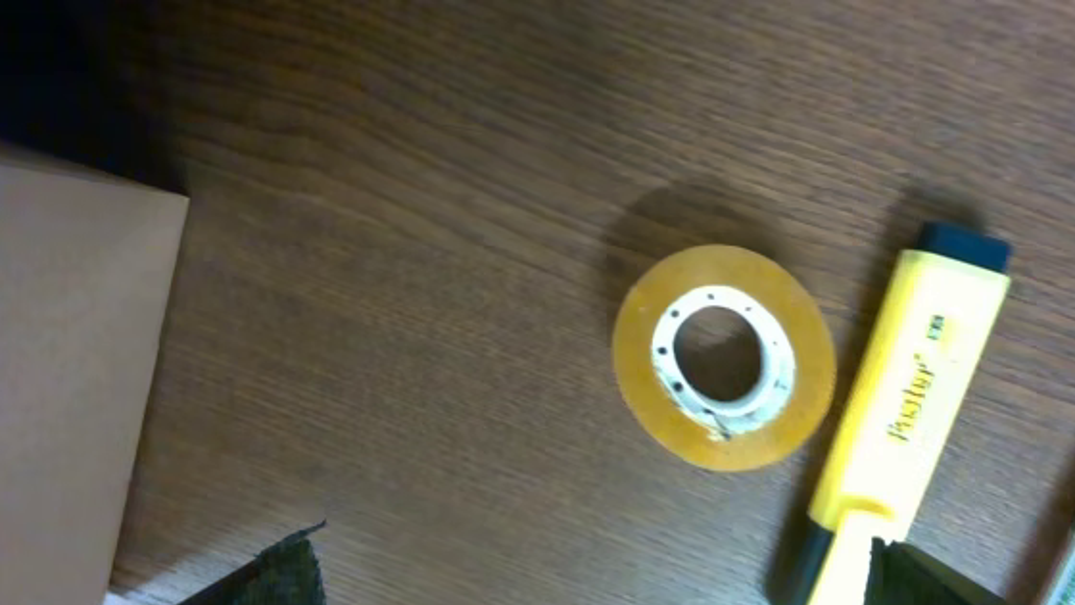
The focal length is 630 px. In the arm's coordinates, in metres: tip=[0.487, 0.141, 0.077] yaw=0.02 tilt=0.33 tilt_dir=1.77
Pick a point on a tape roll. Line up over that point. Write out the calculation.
Tape roll: at (809, 385)
Where the gripper would land: (620, 433)
Error right in the picture ≈ 0.047 m
Error up in the picture ≈ 0.018 m
Picture right, in the arm's axes = (cos(yaw), sin(yaw)) = (cos(0.02), sin(0.02)) = (1.000, 0.020)
Picture up, in the arm's axes = (-sin(yaw), cos(yaw)) = (-0.020, 1.000)
Move = error right × picture right + error up × picture up = 0.047 × (1.000, 0.020) + 0.018 × (-0.020, 1.000) = (0.047, 0.019) m
New position = tip + move = (0.487, 0.141) + (0.047, 0.019) = (0.534, 0.160) m
Distance to move = √(0.047² + 0.019²) = 0.051 m
Lined up already (within 0.02 m)? 0.051 ≥ 0.02, so no
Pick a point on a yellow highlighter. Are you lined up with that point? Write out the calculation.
Yellow highlighter: at (895, 433)
Where the gripper would land: (620, 433)
Error right in the picture ≈ 0.071 m
Error up in the picture ≈ 0.006 m
Picture right, in the arm's axes = (cos(yaw), sin(yaw)) = (cos(0.02), sin(0.02)) = (1.000, 0.020)
Picture up, in the arm's axes = (-sin(yaw), cos(yaw)) = (-0.020, 1.000)
Move = error right × picture right + error up × picture up = 0.071 × (1.000, 0.020) + 0.006 × (-0.020, 1.000) = (0.071, 0.007) m
New position = tip + move = (0.487, 0.141) + (0.071, 0.007) = (0.558, 0.148) m
Distance to move = √(0.071² + 0.007²) = 0.071 m
Lined up (within 0.02 m)? 0.071 ≥ 0.02, so no
